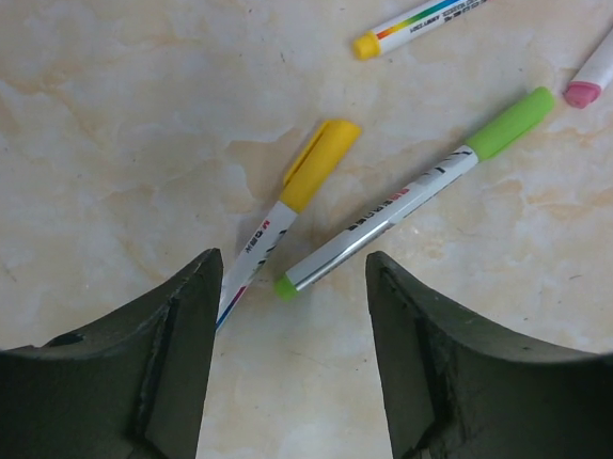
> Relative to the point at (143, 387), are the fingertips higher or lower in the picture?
higher
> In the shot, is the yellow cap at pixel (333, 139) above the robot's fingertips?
yes
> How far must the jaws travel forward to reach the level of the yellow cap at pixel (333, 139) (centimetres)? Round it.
5 centimetres
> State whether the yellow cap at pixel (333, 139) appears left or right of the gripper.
right
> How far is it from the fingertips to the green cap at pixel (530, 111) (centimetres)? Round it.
12 centimetres
